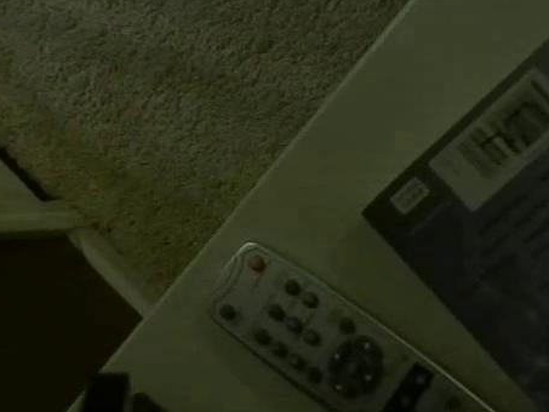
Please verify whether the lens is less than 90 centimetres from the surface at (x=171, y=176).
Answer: No.
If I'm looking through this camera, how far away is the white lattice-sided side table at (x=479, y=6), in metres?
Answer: 0.411
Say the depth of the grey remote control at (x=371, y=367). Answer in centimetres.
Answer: 39.4
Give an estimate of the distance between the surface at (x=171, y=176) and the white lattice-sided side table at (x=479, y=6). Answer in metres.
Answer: 0.857
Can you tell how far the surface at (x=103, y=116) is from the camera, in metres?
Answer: 1.264
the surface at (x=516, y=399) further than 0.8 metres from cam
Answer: No.
